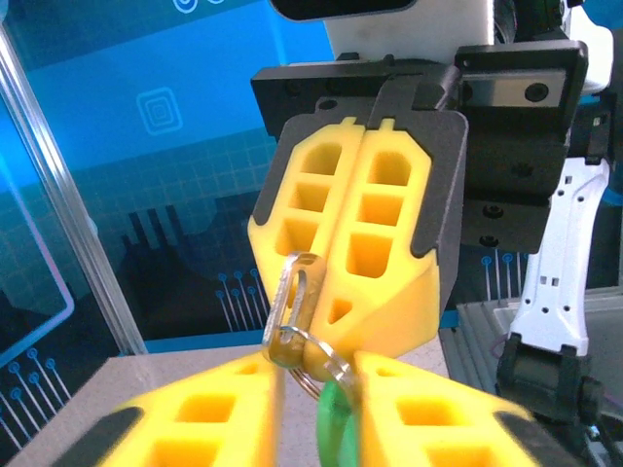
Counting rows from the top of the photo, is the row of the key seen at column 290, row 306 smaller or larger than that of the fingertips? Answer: smaller
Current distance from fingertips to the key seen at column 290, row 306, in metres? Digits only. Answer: 0.020
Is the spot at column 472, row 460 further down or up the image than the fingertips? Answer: down
